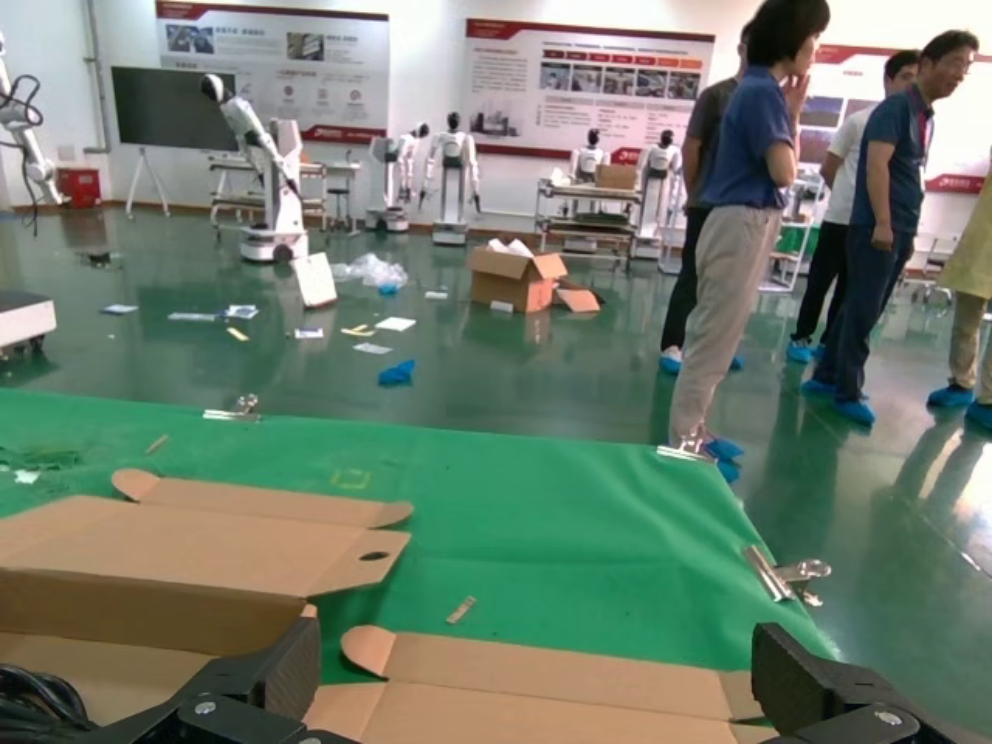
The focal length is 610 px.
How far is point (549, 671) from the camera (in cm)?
43.3
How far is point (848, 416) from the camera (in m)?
2.993
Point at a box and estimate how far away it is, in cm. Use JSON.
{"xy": [504, 278], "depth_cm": 439.6}
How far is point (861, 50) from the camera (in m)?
5.474
